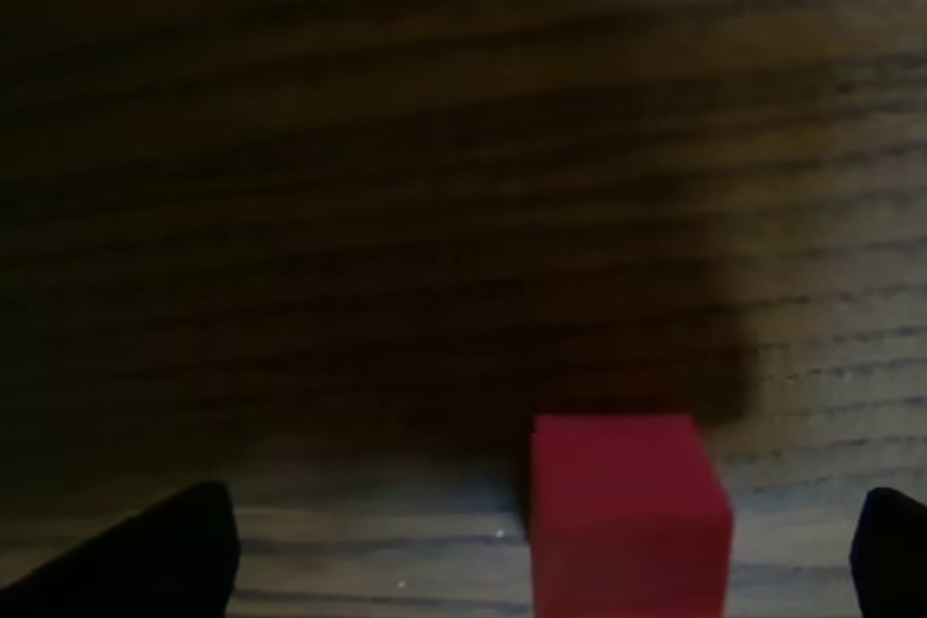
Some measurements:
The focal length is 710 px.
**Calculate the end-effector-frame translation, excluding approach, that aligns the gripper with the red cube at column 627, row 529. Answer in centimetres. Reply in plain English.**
Approximately 1.2 cm to the right and 0.5 cm up.

